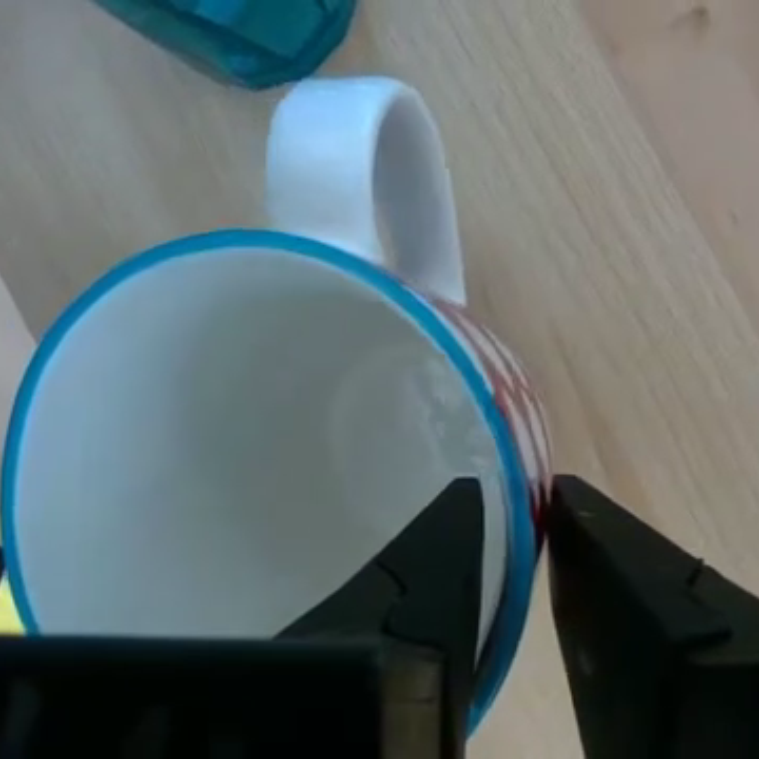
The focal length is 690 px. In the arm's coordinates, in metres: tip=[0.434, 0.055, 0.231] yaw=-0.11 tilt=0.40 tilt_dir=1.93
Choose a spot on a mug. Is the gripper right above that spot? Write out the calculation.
Mug: pixel (258, 464)
Going straight down, the gripper lands at: (514, 506)
Gap right in the picture ≈ -0.058 m
Gap up in the picture ≈ 0.003 m
Picture right, in the arm's axes = (cos(yaw), sin(yaw)) = (cos(-0.11), sin(-0.11)) = (0.994, -0.110)
Picture up, in the arm's axes = (-sin(yaw), cos(yaw)) = (0.110, 0.994)
Move = gap right × picture right + gap up × picture up = -0.058 × (0.994, -0.110) + 0.003 × (0.110, 0.994) = (-0.057, 0.009) m
New position = tip + move = (0.434, 0.055) + (-0.057, 0.009) = (0.377, 0.064) m
Distance to move = √((-0.057)² + 0.009²) = 0.058 m
Lined up (within 0.02 m)? 0.058 ≥ 0.02, so no
